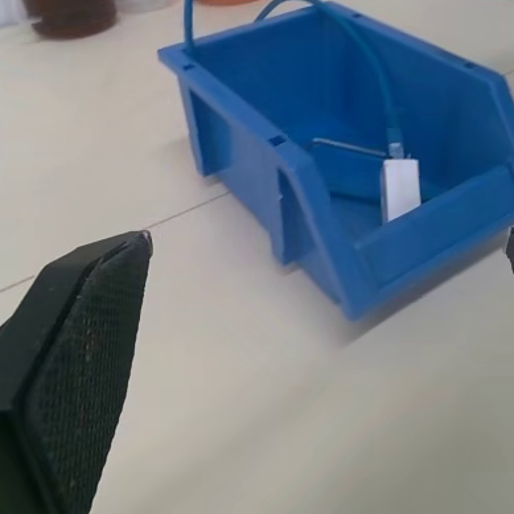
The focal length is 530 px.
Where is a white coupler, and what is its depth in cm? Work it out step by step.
Pixel: (402, 190)
Edges: (382, 191), (419, 189)
Apparent size = sqrt((419 - 382)^2 + (191 - 189)^2) = 37 px
Real size: about 2.0 cm
Depth = focal length * real size / apparent size = 530 * 2.0 / 37 = 28.6 cm
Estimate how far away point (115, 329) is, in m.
0.08
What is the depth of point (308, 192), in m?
0.23
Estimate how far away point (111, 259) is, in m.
0.08
